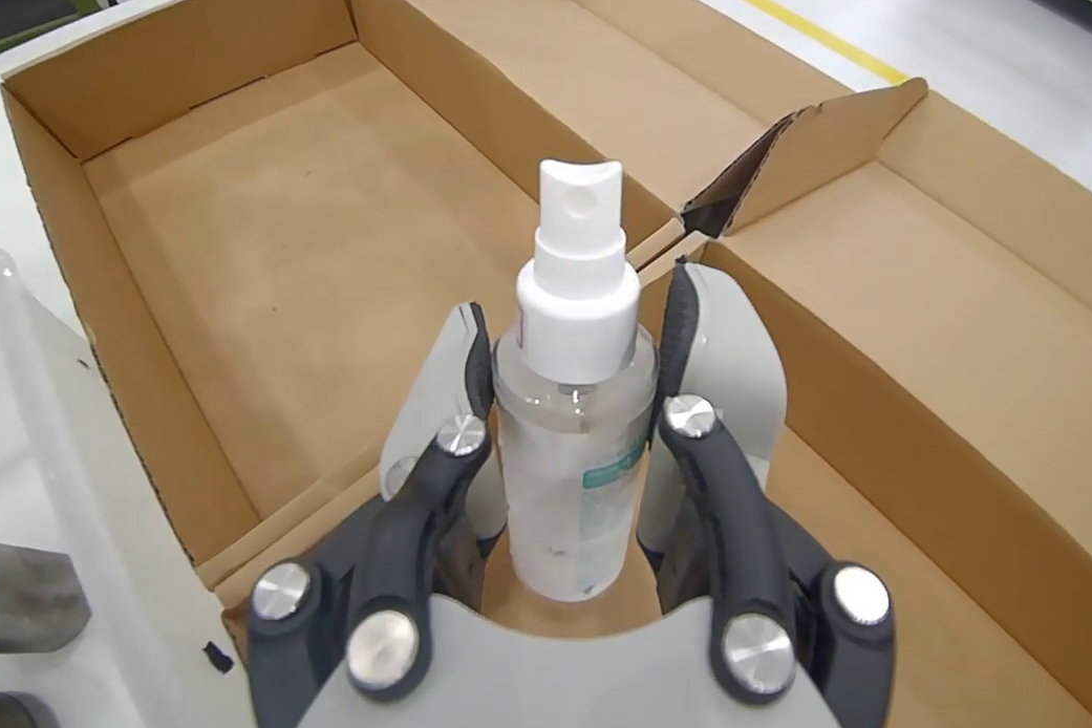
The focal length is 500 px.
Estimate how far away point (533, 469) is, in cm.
11.8
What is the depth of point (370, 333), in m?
0.251
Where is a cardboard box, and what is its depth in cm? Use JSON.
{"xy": [272, 174], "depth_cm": 30.2}
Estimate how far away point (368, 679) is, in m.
0.053
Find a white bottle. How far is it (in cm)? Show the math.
Pixel: (575, 366)
Edge pixels: (495, 381), (656, 381)
Span in the image = 656 - 495 = 161 px
True span ~ 3.5 cm
Depth = focal length * true span / span in the image = 500 * 3.5 / 161 = 10.9 cm
